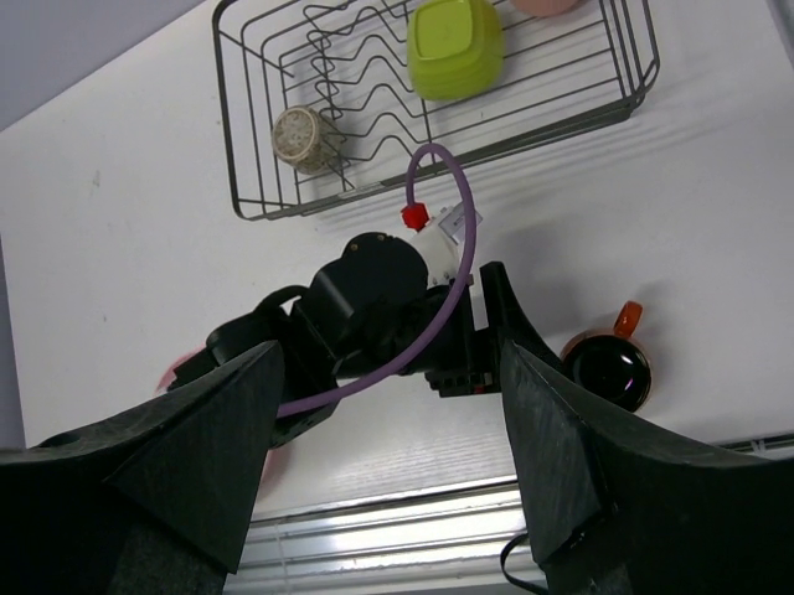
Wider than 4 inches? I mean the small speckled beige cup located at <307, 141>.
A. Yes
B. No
B.
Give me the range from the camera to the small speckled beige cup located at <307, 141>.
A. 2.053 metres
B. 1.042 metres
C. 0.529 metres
C.
